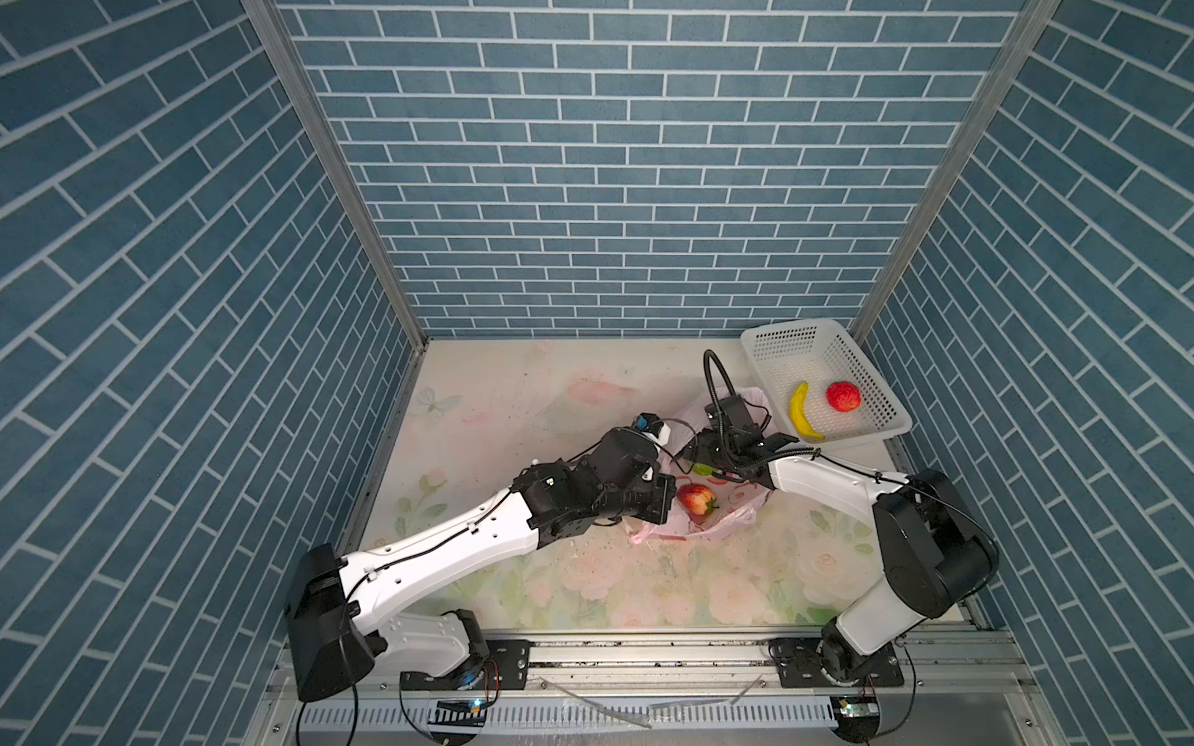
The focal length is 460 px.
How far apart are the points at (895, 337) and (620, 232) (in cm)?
70.7
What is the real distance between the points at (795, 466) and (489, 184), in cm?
79.5
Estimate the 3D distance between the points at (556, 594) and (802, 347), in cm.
83.4
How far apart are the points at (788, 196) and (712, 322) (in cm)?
37.8
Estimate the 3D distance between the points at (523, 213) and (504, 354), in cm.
38.6
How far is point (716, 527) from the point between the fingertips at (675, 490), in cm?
9.0
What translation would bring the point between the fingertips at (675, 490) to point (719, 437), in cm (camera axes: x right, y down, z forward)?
7.2, -8.3, 0.9
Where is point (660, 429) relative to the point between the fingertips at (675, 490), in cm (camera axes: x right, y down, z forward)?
-2.8, -10.3, -5.3
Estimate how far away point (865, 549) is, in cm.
88.5
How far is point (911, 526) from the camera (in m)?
0.467
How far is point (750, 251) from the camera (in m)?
1.069
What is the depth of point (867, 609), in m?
0.590
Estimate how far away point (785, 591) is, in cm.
83.6
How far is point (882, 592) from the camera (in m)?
0.550
